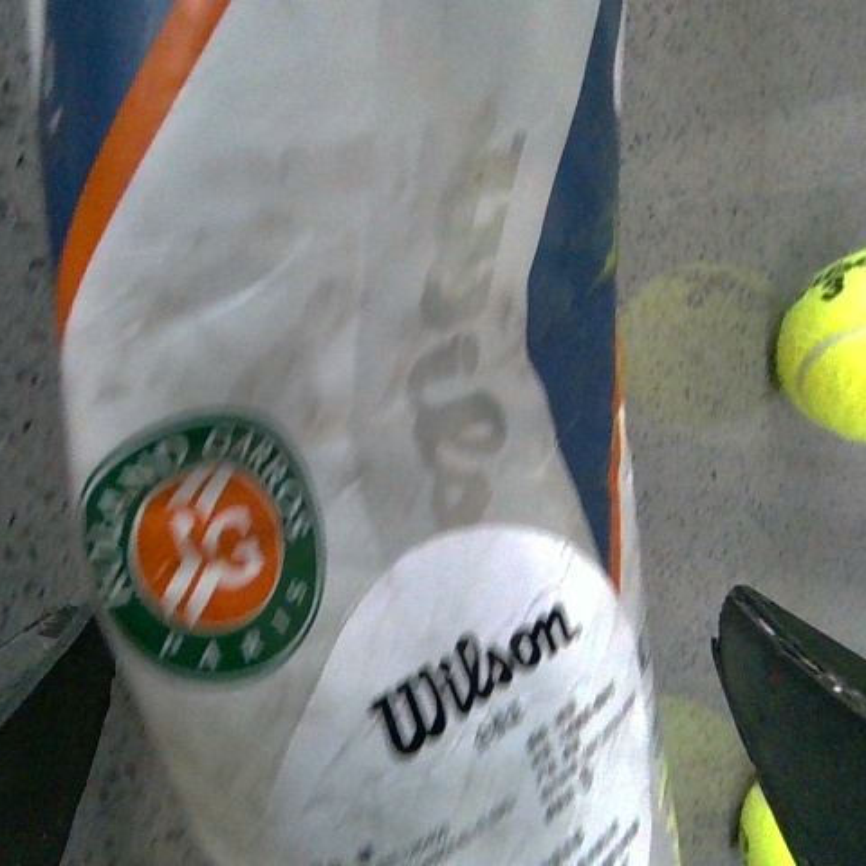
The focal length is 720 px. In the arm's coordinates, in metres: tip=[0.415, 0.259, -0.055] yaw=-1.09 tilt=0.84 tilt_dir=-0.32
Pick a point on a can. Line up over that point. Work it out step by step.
Can: at (365, 453)
Spot straight below the gripper: (403, 602)
Offset right in the image ≈ -0.019 m
Offset up in the image ≈ 0.021 m
Image right, in the arm's axes = (cos(yaw), sin(yaw)) = (cos(-1.09), sin(-1.09)) = (0.462, -0.887)
Image up, in the arm's axes = (-sin(yaw), cos(yaw)) = (0.887, 0.462)
Move = offset right · image right + offset up · image up = -0.019 · (0.462, -0.887) + 0.021 · (0.887, 0.462) = (0.010, 0.027) m
Target = tip + move = (0.415, 0.259) + (0.010, 0.027) = (0.425, 0.286) m
Length of the move = √(0.010² + 0.027²) = 0.029 m
Already lined up (within 0.02 m)? 0.029 ≥ 0.02, so no
